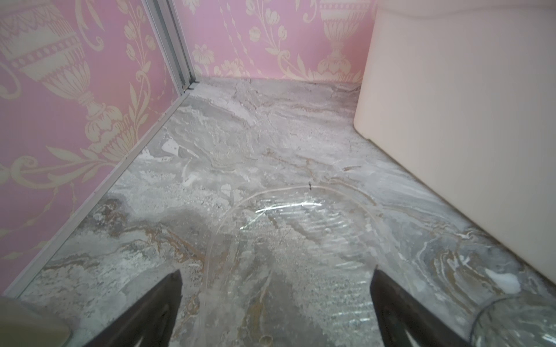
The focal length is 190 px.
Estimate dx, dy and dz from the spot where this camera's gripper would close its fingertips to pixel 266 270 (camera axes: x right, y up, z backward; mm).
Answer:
(-7, -27, -68)

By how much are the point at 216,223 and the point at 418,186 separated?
0.215 metres

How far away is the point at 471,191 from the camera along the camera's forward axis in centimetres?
16.9

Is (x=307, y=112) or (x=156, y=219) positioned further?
(x=307, y=112)

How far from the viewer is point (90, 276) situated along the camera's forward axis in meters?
0.162

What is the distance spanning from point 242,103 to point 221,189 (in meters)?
0.170

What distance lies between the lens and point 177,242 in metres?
0.179

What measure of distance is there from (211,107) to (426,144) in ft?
0.979

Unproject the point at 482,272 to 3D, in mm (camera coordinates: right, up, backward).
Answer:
(167, -78, -157)

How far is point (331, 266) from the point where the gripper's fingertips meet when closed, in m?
0.087

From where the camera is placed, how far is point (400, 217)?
0.190 meters

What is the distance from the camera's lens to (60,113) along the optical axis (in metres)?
0.233

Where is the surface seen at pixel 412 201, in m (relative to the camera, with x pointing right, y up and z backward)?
(0.140, -0.030, -0.200)

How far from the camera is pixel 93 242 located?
0.181 m

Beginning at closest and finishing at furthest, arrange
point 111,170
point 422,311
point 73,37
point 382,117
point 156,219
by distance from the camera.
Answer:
point 422,311, point 156,219, point 382,117, point 73,37, point 111,170

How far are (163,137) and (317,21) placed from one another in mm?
317

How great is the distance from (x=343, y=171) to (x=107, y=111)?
0.344m

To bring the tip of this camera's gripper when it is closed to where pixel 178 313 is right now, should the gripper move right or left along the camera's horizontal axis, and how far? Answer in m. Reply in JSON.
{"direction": "left", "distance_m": 0.071}

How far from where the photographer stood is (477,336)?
5.20 inches

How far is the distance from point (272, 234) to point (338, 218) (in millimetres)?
65

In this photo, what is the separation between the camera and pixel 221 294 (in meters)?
0.151

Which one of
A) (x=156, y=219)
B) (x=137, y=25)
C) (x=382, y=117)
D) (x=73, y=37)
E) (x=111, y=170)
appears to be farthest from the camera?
(x=137, y=25)

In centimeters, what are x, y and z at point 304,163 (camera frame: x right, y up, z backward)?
(3.5, 0.8, -23.9)

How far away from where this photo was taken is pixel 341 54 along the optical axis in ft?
1.231

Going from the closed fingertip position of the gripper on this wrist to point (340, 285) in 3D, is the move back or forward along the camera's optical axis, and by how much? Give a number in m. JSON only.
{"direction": "forward", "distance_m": 0.060}

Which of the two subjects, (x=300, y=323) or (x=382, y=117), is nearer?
(x=300, y=323)

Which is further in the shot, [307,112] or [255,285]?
[307,112]
